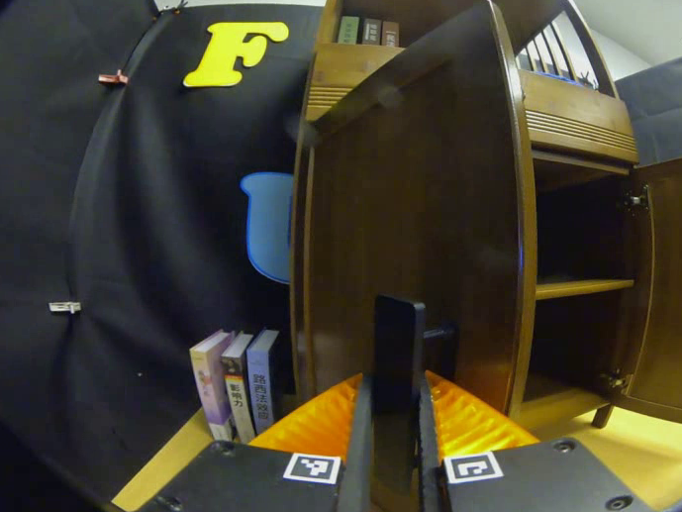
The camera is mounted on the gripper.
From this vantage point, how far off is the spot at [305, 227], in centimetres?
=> 35.4 cm from the camera.
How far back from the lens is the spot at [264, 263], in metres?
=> It's about 0.783 m away.
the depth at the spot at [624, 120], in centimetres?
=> Somewhere near 34.3 cm.
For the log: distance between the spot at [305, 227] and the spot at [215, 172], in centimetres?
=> Looks like 53.0 cm.
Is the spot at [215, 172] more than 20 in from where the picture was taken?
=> Yes.
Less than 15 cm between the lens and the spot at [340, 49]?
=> No.
